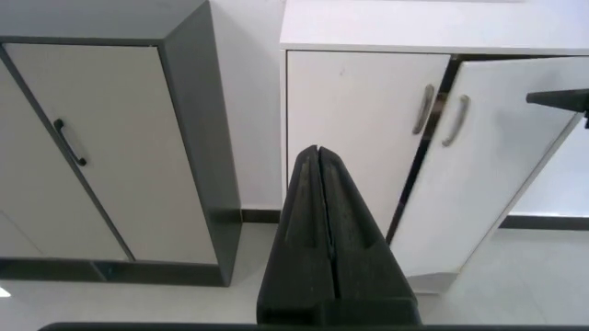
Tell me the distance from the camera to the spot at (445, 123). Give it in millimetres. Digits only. 419
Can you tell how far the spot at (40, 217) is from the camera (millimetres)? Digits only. 590
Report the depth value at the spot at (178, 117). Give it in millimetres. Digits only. 434
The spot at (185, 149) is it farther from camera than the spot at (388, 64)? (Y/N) Y
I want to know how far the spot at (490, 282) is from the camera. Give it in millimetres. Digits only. 767
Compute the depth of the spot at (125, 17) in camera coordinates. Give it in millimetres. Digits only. 430
